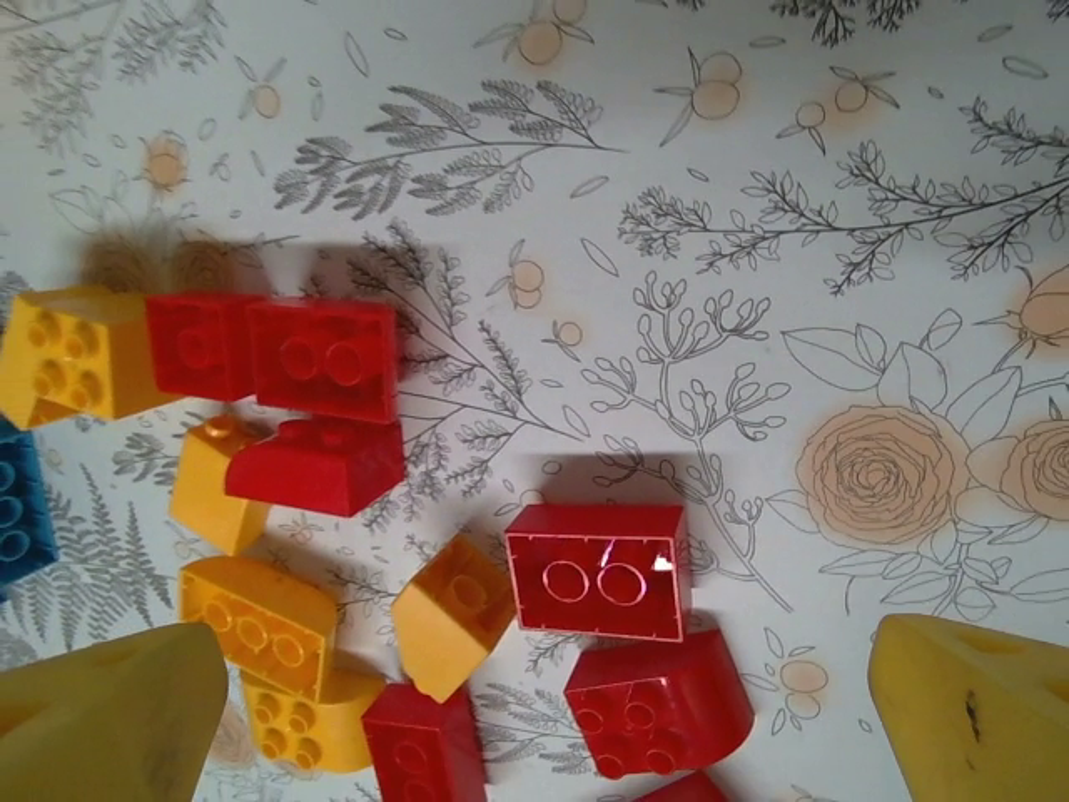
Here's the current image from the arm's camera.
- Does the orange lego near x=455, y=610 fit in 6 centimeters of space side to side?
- yes
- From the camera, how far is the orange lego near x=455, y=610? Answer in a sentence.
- Seen from the camera, the orange lego near x=455, y=610 lies at a depth of 19.1 centimeters.
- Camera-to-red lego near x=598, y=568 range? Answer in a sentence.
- Relative to the camera, the red lego near x=598, y=568 sits at a depth of 18.0 centimeters.
